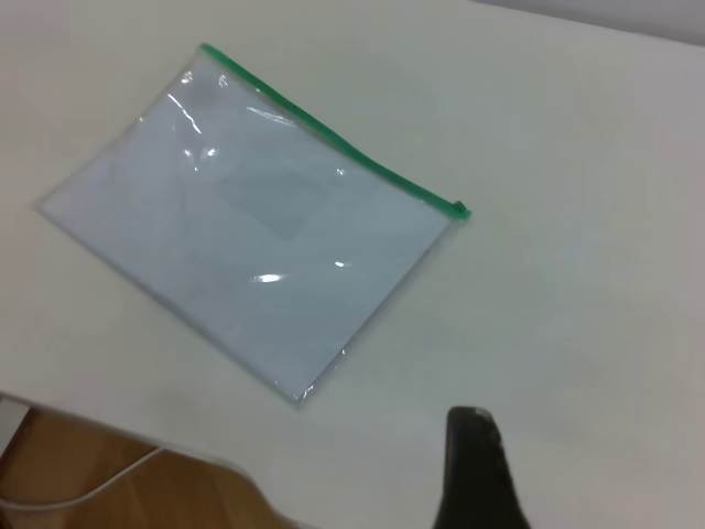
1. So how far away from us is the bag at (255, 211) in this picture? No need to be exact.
Its depth is about 60 centimeters.
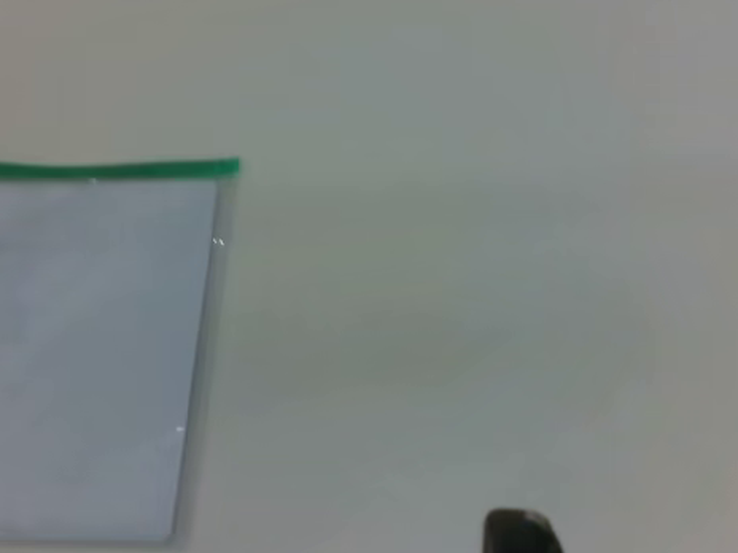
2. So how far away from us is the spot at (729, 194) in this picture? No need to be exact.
Its depth is about 55 centimeters.
